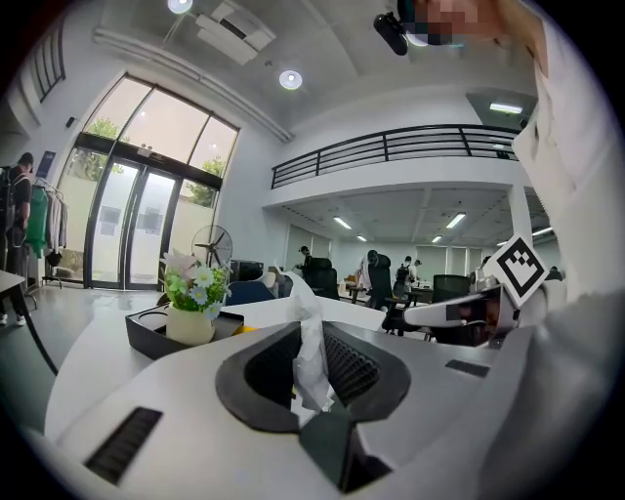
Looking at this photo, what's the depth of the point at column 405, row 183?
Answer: 196.8 cm
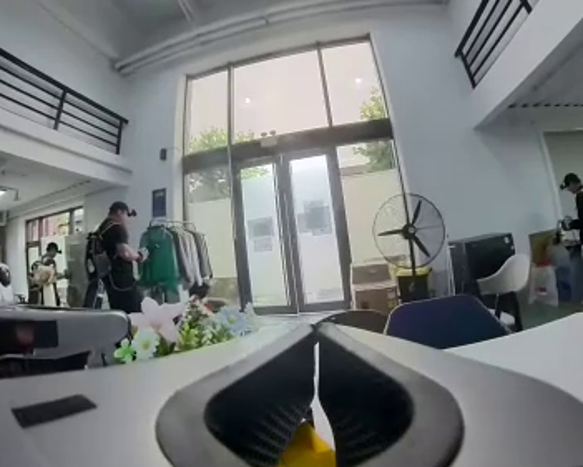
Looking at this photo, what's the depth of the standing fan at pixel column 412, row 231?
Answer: 230.0 cm
